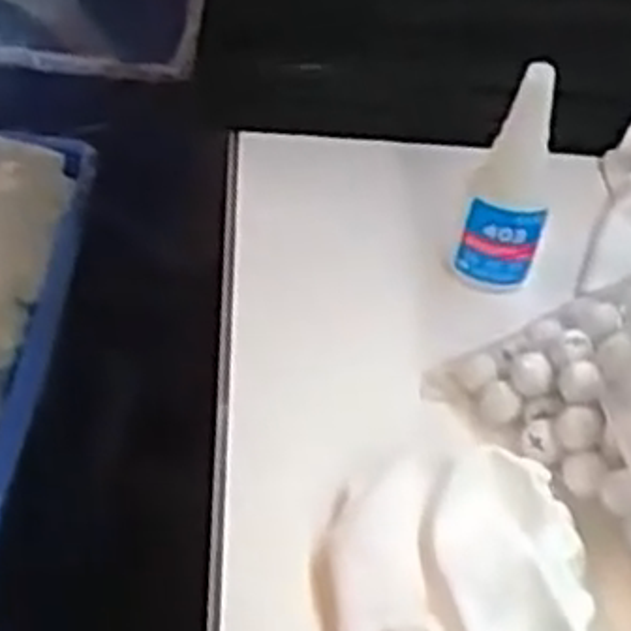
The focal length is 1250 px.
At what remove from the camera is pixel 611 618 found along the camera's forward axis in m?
0.428

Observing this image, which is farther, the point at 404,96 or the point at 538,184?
the point at 404,96

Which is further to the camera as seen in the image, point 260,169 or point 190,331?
point 190,331

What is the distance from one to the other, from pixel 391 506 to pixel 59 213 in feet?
1.815

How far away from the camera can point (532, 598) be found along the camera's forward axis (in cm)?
40.1

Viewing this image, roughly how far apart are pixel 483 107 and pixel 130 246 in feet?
2.109

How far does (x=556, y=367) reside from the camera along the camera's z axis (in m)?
0.468

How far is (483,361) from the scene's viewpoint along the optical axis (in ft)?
1.590

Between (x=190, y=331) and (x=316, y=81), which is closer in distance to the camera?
(x=316, y=81)

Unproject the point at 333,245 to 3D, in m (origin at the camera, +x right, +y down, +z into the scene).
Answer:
(0.008, -0.032, 0.573)

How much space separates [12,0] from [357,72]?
0.946 m

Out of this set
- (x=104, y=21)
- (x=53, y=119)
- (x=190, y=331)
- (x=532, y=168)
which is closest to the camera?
(x=532, y=168)

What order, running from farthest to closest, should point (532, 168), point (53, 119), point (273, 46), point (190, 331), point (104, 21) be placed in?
point (104, 21) → point (190, 331) → point (53, 119) → point (273, 46) → point (532, 168)

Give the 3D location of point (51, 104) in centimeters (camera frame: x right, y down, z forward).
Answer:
(-22.7, -18.2, 106.3)

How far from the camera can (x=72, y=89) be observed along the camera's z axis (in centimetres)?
106.3

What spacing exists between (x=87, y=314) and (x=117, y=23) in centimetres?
44.2

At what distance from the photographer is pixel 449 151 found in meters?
0.593

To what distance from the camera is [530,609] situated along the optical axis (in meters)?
0.401

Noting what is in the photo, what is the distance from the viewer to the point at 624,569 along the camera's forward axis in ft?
1.438

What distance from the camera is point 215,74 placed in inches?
22.52

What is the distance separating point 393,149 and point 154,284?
62.2 centimetres

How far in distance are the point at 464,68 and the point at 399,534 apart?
0.772 ft

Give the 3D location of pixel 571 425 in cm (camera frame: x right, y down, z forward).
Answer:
(9.3, 4.0, 45.6)
